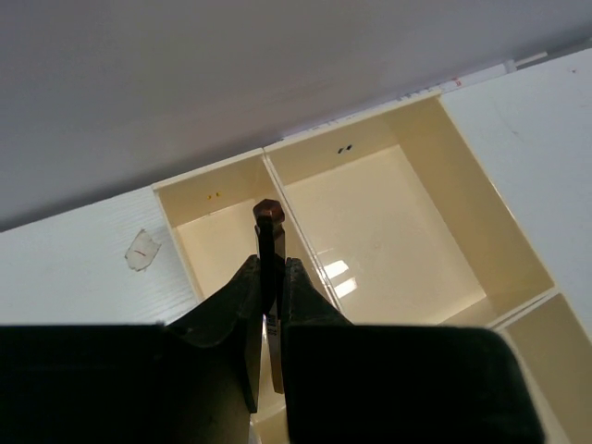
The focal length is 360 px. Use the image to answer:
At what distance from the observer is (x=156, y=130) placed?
0.825 feet

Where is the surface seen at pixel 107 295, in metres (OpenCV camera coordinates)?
(-0.135, 0.052, 0.268)

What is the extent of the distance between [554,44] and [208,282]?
0.48 metres

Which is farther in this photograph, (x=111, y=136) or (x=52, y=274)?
(x=52, y=274)

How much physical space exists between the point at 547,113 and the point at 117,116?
1.390ft

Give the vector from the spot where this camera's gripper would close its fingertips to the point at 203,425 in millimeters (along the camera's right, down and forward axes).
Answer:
(-9, 16, -91)

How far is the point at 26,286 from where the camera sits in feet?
0.86

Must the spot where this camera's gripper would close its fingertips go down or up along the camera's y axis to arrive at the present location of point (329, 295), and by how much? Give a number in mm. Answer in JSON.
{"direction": "down", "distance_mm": 26}

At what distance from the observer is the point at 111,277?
0.893 ft

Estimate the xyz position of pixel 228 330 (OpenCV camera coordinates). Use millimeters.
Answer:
(-13, 22, 76)

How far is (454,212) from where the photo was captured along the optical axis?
1.010 ft

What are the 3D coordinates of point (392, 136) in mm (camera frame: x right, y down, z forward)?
(90, -77, 314)

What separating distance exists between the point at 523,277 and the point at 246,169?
0.711ft

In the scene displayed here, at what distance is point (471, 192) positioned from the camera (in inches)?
11.16

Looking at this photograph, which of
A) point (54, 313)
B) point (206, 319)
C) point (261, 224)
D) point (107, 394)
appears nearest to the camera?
point (107, 394)

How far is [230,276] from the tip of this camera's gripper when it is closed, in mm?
140

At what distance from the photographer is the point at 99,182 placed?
0.913 feet

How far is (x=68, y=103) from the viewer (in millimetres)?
194

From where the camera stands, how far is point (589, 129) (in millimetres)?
392

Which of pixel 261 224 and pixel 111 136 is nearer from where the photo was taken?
pixel 261 224

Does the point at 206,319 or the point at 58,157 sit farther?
the point at 58,157

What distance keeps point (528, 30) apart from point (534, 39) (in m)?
0.04

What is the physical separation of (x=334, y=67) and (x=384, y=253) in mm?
155

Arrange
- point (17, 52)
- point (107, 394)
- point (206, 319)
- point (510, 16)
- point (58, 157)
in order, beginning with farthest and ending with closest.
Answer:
point (510, 16) > point (58, 157) > point (17, 52) > point (206, 319) > point (107, 394)

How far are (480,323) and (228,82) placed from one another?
0.24 metres

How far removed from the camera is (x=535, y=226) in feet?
1.13

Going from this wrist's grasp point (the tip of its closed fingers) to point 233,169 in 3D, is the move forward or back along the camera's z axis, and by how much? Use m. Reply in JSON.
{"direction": "forward", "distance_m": 0.093}
